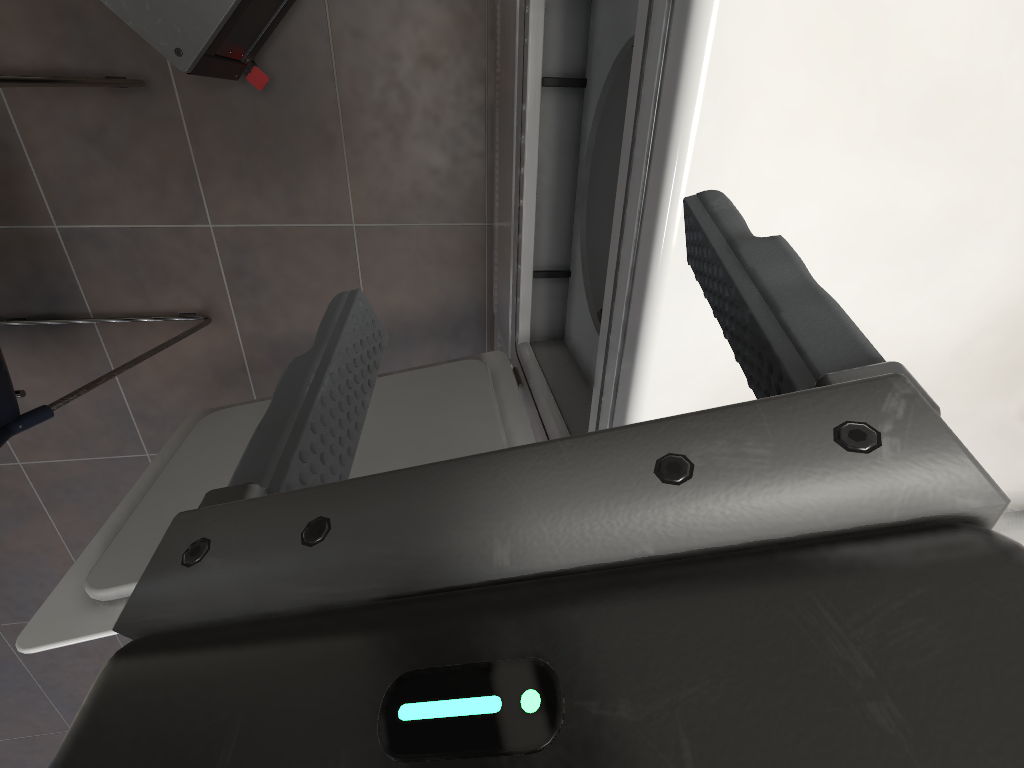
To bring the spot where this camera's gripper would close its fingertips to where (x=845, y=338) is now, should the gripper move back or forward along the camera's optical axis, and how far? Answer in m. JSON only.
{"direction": "back", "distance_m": 0.067}

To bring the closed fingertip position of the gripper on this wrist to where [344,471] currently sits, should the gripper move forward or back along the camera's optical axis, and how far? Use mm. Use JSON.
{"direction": "back", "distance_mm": 27}

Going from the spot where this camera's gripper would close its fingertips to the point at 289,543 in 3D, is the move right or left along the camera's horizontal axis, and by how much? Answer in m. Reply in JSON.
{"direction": "left", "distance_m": 0.034}

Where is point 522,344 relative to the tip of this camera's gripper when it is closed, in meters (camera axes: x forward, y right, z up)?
(0.753, 0.016, 0.038)

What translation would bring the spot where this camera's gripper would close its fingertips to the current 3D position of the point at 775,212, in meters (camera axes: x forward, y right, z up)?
(0.175, 0.168, 0.078)

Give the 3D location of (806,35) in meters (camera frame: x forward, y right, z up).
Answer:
(0.279, 0.164, 0.194)

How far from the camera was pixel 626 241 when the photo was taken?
0.38 meters

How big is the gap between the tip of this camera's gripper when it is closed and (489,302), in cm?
116.1

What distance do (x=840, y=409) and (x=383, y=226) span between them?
3.987 feet

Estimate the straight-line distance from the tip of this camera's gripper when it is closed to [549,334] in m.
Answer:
0.78

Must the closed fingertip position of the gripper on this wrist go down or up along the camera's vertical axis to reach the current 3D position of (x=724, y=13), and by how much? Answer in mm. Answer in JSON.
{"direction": "up", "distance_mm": 164}

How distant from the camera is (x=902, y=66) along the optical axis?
0.965ft

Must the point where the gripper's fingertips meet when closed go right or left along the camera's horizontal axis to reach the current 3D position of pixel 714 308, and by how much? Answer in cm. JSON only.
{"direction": "right", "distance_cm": 4.7}

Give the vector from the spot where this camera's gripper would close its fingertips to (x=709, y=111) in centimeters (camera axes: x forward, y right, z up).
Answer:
(13.9, 11.2, 12.4)

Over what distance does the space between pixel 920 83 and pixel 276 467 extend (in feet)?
1.33

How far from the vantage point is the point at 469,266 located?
1244 millimetres

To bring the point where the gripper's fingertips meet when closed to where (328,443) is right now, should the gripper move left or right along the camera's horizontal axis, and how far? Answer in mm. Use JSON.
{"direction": "left", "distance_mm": 46}

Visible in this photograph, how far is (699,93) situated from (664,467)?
29.7cm

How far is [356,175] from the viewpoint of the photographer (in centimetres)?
110.8

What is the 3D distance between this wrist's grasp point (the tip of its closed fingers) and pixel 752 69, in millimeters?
236
